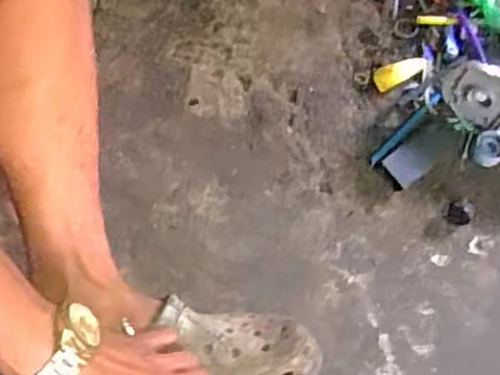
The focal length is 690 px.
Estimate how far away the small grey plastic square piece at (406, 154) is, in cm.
75.3
